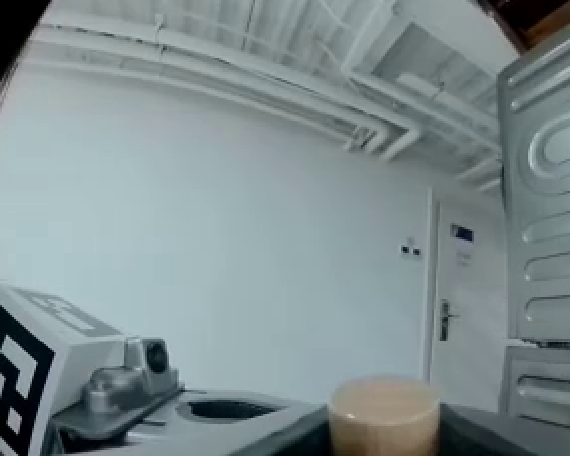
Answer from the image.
[INFO] estimated depth of the tan cap at (383, 423): 0.07 metres
[INFO] depth to the point at (393, 64): 1.78 metres
[INFO] the point at (156, 58) or the point at (329, 172) farther away: the point at (329, 172)
[INFO] the point at (276, 74) distance from viewpoint: 1.74 metres
[INFO] the point at (260, 186) camera depth: 2.02 metres
[INFO] excess range of the point at (126, 200) relative to the point at (561, 202): 1.36 metres
